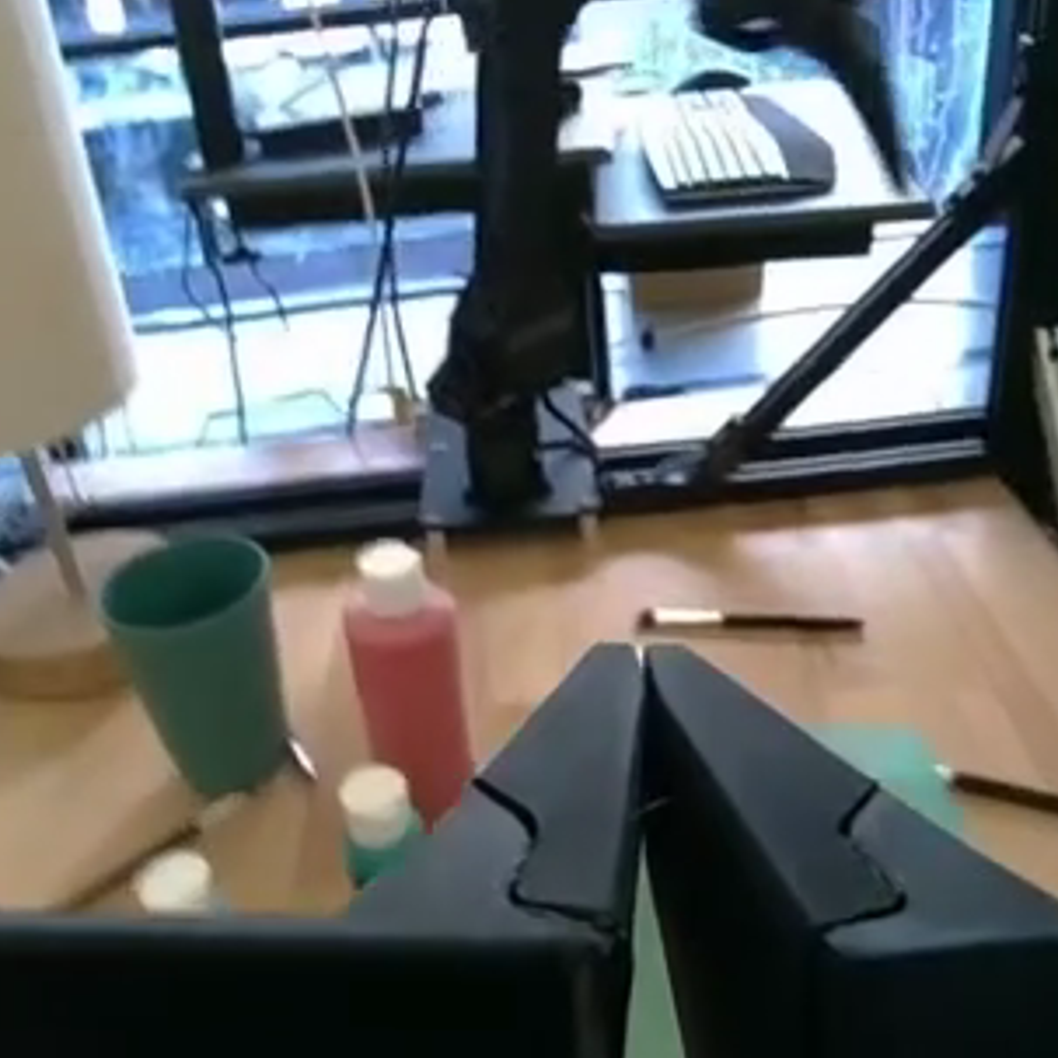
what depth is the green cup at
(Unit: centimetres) 59.9 cm
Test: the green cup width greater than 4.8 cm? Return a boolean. true
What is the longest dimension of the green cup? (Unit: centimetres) 13.9 cm
